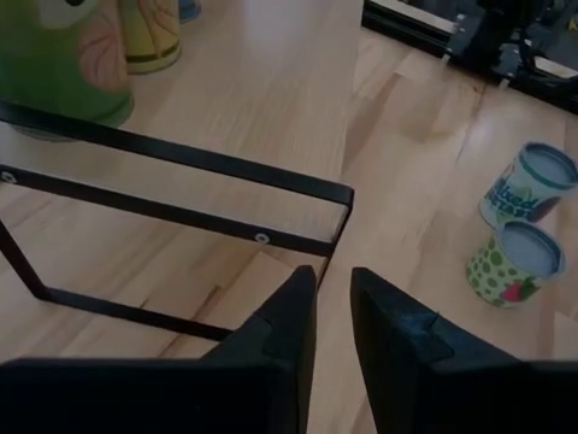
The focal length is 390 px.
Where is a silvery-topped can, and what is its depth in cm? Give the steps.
Location: (540, 179)
Edges: (507, 168), (549, 210)
Span in the image = √((549 − 507)² + (210 − 168)²) = 59 px
Real span ≈ 5.9 cm
Distance = focal length × real span ÷ span in the image = 390 × 5.9 ÷ 59 = 39.0 cm
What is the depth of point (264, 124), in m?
0.244
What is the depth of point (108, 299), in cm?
31.1
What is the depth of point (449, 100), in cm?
61.0
